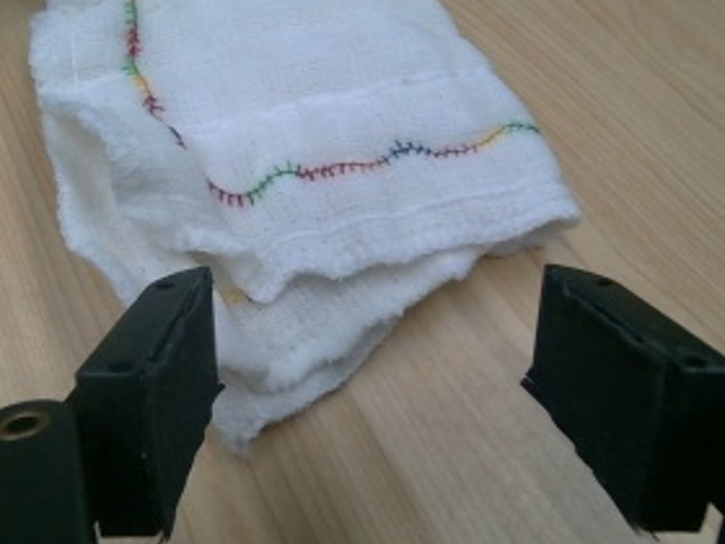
Q: Which one is more in the foreground, the spot at pixel x=581, y=304 or the spot at pixel x=495, y=521?
A: The spot at pixel x=581, y=304
Q: I'd like to know which is nearer the camera: the spot at pixel x=475, y=309 or the spot at pixel x=713, y=55.
A: The spot at pixel x=475, y=309
Q: Is the spot at pixel x=6, y=120 or is the spot at pixel x=249, y=444 the farther one from the camera?
A: The spot at pixel x=6, y=120
Q: How far away does the spot at pixel x=407, y=496 sit from the point where this was shot?
A: 13.5 centimeters
Q: In the actual world, the spot at pixel x=407, y=496 is how far from the spot at pixel x=581, y=304?
A: 7.1 centimeters
